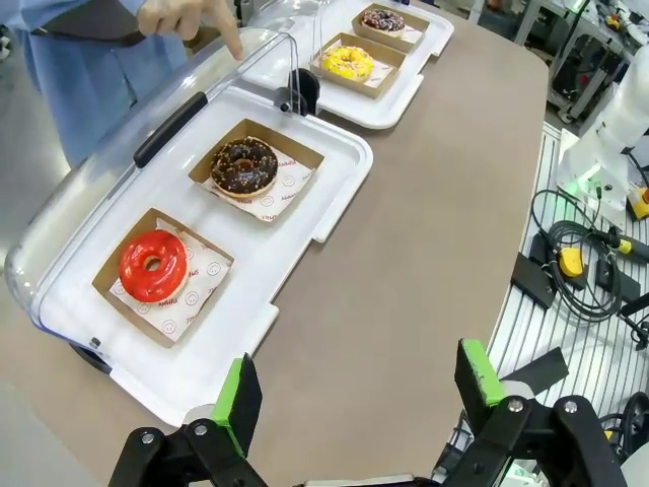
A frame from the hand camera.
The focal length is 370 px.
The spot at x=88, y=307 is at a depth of 38.9 cm.
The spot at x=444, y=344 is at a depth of 45.9 cm.
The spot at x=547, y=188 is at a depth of 75.6 cm.
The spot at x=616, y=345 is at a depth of 65.1 cm.
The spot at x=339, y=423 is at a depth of 38.9 cm.
